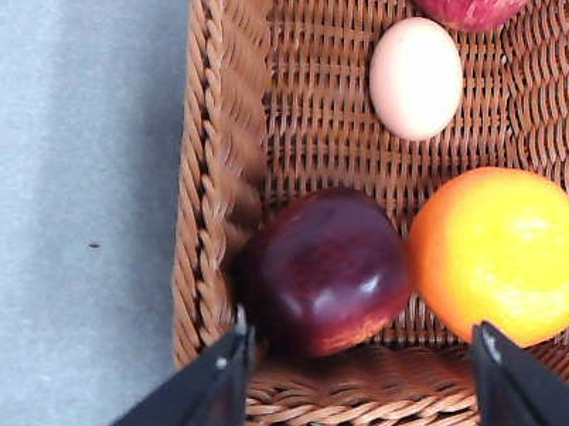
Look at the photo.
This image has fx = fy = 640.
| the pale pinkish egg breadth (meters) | 0.042 |
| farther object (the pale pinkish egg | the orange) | pale pinkish egg |
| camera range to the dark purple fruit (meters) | 0.229 |
